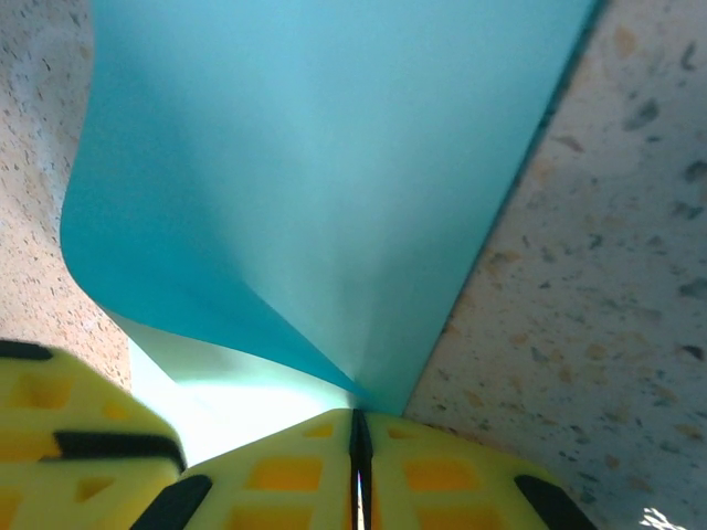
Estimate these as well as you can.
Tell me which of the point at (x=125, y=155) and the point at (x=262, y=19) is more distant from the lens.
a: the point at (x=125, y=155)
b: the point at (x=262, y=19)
a: the point at (x=125, y=155)
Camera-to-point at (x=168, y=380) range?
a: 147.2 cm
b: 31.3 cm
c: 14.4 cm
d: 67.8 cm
c: 14.4 cm
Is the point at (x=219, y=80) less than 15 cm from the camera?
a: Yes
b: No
a: Yes
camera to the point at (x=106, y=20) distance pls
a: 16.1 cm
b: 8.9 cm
b: 8.9 cm
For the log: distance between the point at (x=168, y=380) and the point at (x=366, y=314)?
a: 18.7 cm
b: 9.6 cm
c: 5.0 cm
b: 9.6 cm
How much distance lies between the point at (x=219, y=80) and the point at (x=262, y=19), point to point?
1.6 cm.
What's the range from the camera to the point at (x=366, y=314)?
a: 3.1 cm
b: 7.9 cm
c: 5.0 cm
b: 7.9 cm
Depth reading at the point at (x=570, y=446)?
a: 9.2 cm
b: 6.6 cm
b: 6.6 cm
